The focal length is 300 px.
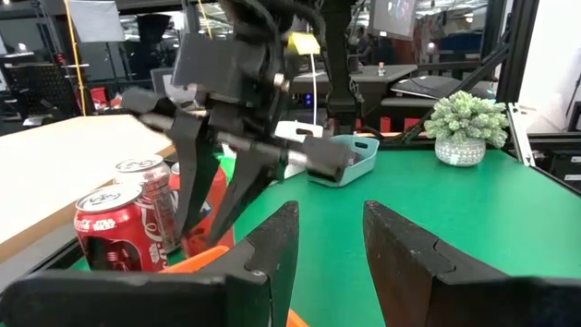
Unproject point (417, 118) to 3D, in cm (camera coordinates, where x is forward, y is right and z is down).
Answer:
(100.8, 43.3, -15.2)

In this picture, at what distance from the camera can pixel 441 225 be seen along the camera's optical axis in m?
0.411

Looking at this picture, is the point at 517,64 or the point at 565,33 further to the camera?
the point at 565,33

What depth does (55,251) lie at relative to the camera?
394 millimetres

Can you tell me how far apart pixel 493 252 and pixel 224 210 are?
0.330 m

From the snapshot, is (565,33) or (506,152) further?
(565,33)

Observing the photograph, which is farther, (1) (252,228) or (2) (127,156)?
(2) (127,156)

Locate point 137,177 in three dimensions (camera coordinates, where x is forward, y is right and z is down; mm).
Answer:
(343, -175, 17)

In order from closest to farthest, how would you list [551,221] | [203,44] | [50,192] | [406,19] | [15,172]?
[203,44] → [551,221] → [50,192] → [15,172] → [406,19]

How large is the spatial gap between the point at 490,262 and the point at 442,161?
32.1 cm

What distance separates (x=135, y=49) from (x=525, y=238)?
12.031 ft

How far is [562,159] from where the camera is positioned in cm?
66.4

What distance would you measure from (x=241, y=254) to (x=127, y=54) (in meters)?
3.772

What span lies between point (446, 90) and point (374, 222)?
3.603 ft

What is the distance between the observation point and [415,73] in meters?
1.300

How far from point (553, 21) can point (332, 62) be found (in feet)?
10.455

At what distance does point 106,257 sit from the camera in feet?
0.859

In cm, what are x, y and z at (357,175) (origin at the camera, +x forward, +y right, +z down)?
(56.9, 12.9, 2.4)

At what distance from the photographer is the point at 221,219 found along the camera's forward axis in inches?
8.51

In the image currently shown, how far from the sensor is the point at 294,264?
0.090 meters

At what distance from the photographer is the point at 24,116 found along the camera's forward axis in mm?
2056

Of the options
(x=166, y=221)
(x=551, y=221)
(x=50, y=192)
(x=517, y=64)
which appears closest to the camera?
(x=166, y=221)

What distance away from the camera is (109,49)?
309.3 cm
